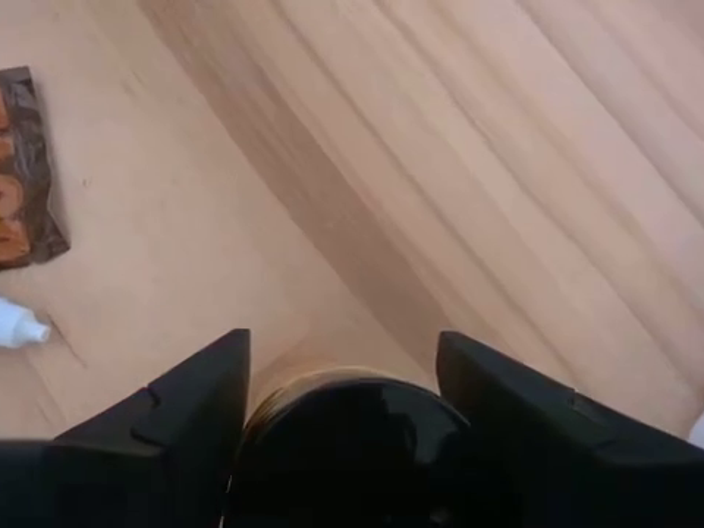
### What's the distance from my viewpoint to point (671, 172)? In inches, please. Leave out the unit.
8.6

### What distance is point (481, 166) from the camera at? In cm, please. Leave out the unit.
20.5

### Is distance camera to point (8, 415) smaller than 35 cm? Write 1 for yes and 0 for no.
1

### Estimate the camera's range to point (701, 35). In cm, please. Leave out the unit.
23.2

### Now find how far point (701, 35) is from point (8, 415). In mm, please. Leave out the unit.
333

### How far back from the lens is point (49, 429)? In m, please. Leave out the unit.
0.163

